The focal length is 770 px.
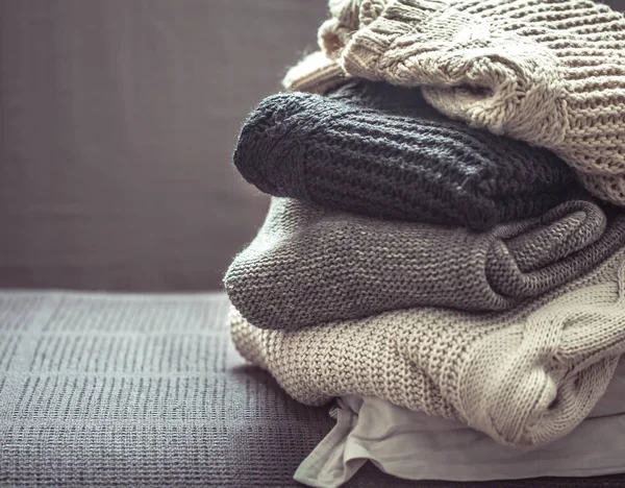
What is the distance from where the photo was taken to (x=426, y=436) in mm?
592

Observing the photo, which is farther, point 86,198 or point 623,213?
point 86,198

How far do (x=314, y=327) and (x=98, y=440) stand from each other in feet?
0.65

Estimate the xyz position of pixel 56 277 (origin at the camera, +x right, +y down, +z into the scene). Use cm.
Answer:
(-39, 5, 117)

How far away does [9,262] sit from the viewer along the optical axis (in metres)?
1.16

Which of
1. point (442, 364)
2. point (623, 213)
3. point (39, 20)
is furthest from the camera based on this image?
point (39, 20)

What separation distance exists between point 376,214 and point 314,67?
8.0 inches

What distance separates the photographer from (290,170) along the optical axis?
2.02 ft

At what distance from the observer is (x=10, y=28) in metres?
1.05

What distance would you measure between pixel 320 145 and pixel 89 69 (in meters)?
0.60

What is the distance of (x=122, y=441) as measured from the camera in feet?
2.05

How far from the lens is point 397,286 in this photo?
583 millimetres

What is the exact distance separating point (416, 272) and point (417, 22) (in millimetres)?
217

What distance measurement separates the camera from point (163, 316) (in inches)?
35.2

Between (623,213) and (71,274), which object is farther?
(71,274)

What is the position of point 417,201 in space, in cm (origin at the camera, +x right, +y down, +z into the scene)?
(8, -3, 58)

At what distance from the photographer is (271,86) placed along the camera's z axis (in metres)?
1.13

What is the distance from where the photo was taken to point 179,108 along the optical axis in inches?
43.9

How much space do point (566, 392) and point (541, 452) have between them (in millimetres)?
66

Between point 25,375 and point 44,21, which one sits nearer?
point 25,375

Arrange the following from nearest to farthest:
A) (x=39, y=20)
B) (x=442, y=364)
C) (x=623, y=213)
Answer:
(x=442, y=364) → (x=623, y=213) → (x=39, y=20)

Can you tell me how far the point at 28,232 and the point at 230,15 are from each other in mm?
436

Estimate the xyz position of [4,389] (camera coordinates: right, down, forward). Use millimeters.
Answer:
(-281, 133, 704)
